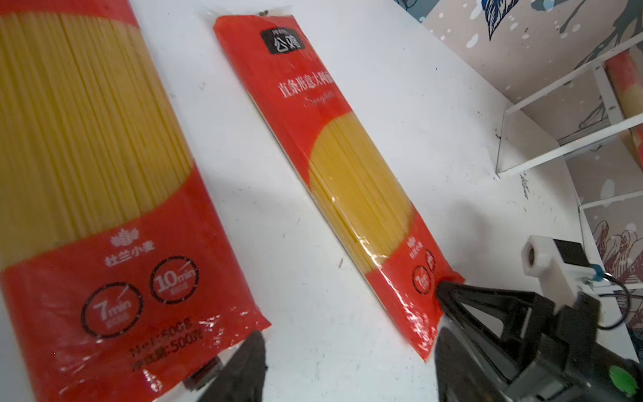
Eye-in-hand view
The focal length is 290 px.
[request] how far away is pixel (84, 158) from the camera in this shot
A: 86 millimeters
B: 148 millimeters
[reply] B
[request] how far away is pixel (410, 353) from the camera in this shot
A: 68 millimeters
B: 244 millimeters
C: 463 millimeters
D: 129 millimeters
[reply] B
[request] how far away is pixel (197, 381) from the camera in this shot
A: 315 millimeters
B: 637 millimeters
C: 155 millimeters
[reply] C
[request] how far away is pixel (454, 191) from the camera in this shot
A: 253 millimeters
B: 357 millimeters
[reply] B
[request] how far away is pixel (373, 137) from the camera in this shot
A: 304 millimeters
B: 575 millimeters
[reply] A
